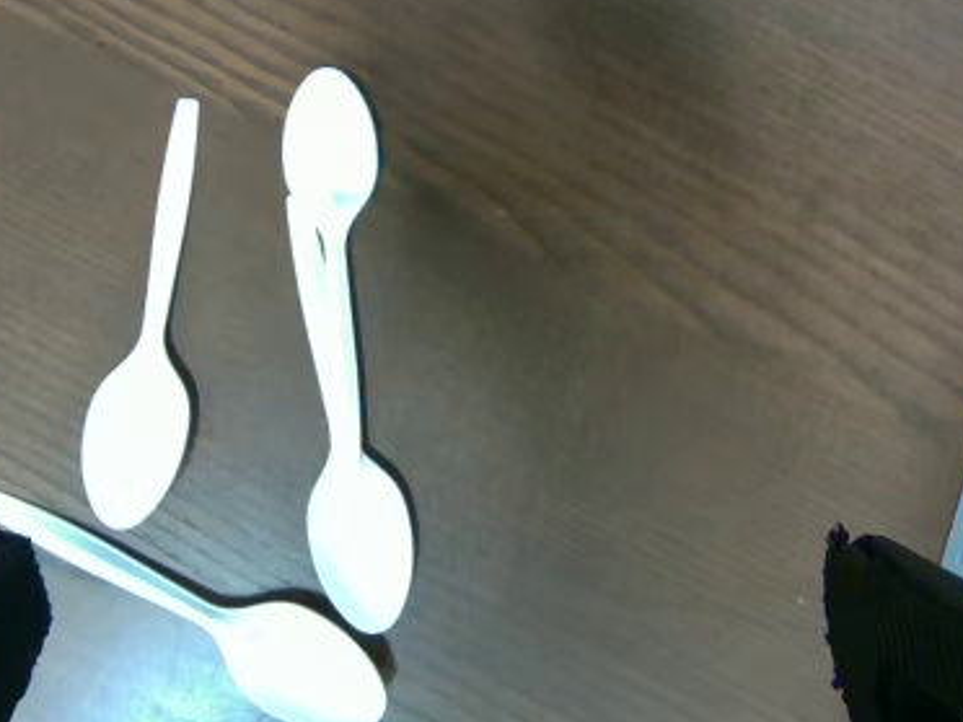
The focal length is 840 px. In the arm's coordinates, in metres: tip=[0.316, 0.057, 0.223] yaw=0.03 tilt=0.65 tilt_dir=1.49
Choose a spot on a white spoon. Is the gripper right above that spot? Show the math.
White spoon: pixel (301, 668)
Going straight down, the gripper lands at: (370, 488)
Offset right in the image ≈ -0.024 m
Offset up in the image ≈ -0.065 m
Image right, in the arm's axes = (cos(yaw), sin(yaw)) = (cos(0.03), sin(0.03)) = (1.000, 0.030)
Image up, in the arm's axes = (-sin(yaw), cos(yaw)) = (-0.030, 1.000)
Move = offset right × image right + offset up × image up = -0.024 × (1.000, 0.030) + (-0.065) × (-0.030, 1.000) = (-0.022, -0.066) m
Target = tip + move = (0.316, 0.057) + (-0.022, -0.066) = (0.294, -0.009) m
Length of the move = √((-0.022)² + (-0.066)²) = 0.070 m
Lined up (within 0.02 m)? 0.070 ≥ 0.02, so no
